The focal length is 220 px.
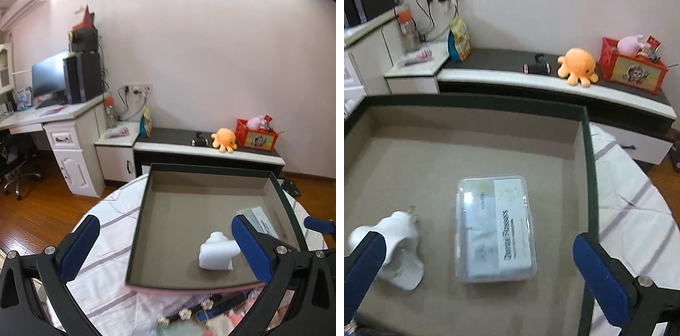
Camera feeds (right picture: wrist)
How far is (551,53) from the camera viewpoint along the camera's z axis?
1.12 m

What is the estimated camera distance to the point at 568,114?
0.23 m

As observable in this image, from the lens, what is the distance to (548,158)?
0.25 metres

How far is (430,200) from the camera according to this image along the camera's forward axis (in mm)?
213

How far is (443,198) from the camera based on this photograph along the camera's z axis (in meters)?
0.21

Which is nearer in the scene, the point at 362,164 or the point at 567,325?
the point at 567,325

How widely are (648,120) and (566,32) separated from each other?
608mm

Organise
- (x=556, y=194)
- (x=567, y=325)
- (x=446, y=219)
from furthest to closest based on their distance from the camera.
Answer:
(x=556, y=194)
(x=446, y=219)
(x=567, y=325)

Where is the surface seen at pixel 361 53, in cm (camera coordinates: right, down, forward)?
(-65.4, -52.9, 73.7)

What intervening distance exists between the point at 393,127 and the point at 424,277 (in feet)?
0.67

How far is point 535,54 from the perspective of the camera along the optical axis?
1095 millimetres

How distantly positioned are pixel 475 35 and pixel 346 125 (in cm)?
111.5

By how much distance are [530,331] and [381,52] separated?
1.21 m

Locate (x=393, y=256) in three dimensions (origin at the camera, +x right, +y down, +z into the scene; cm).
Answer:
(-8.0, 6.2, 13.0)

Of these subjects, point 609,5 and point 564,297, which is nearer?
point 564,297

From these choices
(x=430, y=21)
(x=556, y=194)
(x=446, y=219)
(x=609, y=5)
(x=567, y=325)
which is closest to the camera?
(x=567, y=325)

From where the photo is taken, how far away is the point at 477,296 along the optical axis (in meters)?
0.16

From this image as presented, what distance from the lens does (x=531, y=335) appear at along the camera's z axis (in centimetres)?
14.0

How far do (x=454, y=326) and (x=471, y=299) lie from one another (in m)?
0.03

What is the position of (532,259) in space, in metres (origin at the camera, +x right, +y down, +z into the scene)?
(0.016, 0.065, 0.152)

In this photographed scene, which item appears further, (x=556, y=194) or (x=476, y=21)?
(x=476, y=21)

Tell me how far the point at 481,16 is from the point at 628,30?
2.604 feet

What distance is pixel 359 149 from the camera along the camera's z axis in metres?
0.24
